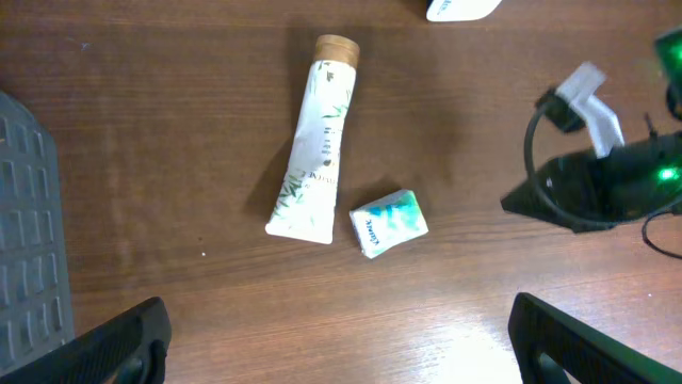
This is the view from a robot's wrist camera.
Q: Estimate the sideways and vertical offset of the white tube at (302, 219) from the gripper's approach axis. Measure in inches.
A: left 1.6, down 4.2
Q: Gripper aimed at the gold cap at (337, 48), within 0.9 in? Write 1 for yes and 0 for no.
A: 0
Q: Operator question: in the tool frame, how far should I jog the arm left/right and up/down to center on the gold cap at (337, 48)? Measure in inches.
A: left 0.2, up 1.9
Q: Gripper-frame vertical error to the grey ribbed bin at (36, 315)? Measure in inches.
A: down 4.8
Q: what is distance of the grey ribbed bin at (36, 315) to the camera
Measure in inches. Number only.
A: 10.1
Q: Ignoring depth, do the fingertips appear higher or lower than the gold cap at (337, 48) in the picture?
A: lower
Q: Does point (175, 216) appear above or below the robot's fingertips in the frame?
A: above
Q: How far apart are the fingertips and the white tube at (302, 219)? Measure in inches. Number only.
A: 10.3
